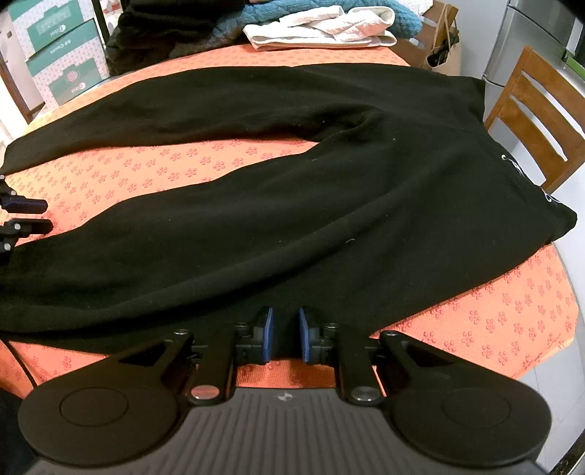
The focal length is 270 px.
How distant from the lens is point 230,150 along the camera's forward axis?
25.5 centimetres

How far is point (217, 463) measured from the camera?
3.6 centimetres

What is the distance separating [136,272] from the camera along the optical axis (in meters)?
0.187

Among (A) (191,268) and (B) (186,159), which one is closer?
(A) (191,268)

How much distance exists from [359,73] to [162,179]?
10.68 inches

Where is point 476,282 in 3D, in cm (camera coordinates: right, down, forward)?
(14.9, 2.5, 17.2)

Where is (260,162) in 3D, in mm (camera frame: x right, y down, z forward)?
(-19, -76, 230)

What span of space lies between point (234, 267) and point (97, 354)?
127 mm

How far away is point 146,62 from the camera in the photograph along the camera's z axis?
0.394m

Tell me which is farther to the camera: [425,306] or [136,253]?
[136,253]

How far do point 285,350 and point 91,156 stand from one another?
0.322 m

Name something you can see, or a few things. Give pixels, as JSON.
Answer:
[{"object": "thin black cable", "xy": [18, 359]}]

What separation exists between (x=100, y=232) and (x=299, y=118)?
20.9 cm

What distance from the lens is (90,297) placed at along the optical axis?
17.9cm

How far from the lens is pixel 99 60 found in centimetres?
36.0

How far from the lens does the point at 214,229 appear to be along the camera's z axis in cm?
19.1

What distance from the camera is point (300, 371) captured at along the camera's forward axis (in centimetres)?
15.3
